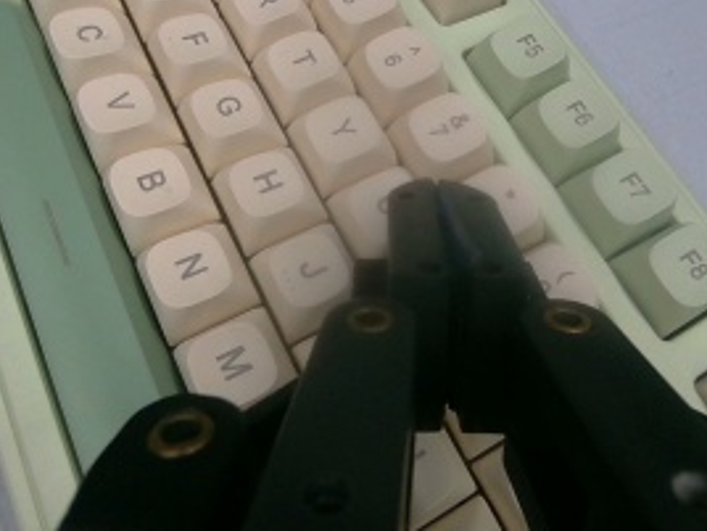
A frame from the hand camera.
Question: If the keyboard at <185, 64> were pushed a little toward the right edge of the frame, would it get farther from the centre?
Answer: no

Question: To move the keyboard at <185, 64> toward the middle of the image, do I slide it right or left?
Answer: right

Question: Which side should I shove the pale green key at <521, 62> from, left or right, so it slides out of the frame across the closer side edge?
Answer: left

